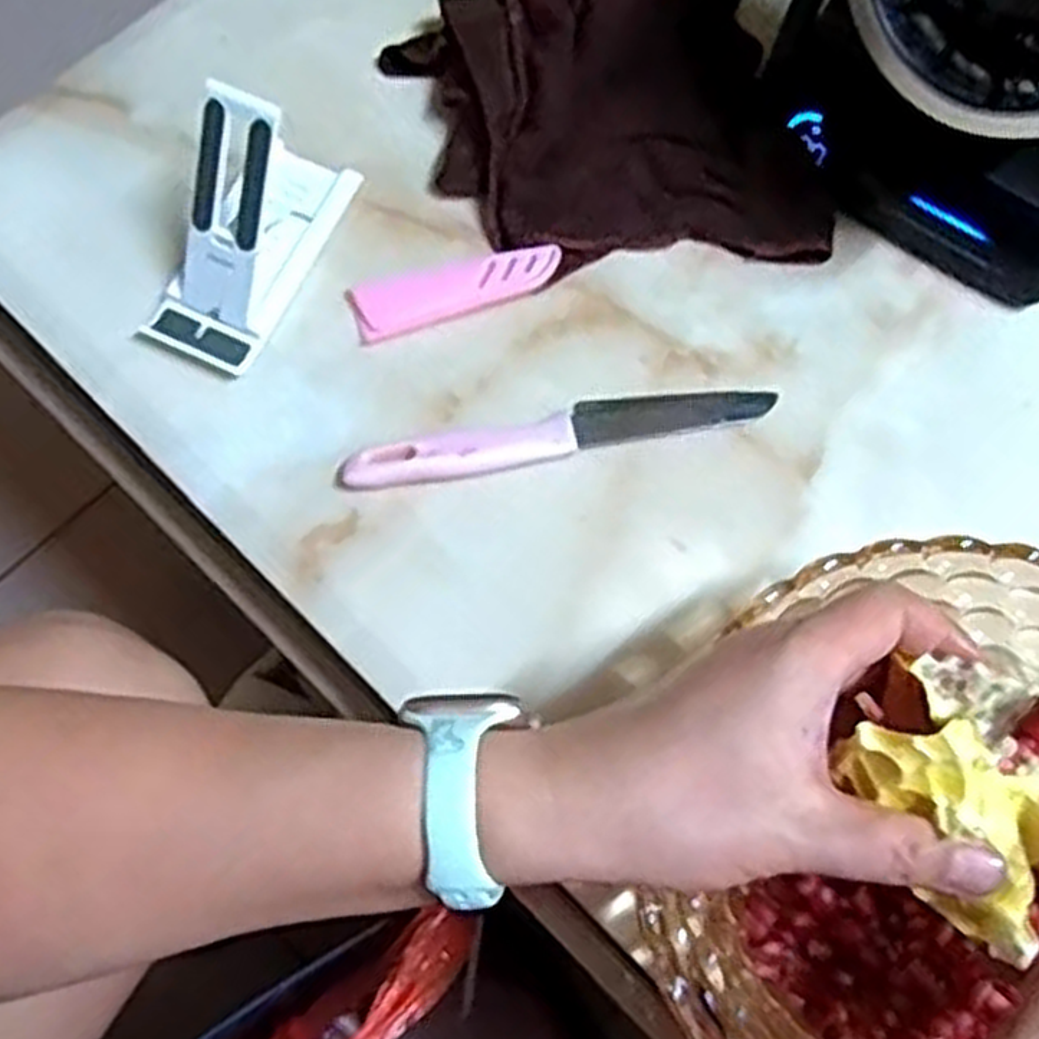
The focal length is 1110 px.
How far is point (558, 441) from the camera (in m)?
0.49
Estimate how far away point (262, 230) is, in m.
0.46
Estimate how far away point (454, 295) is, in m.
0.51
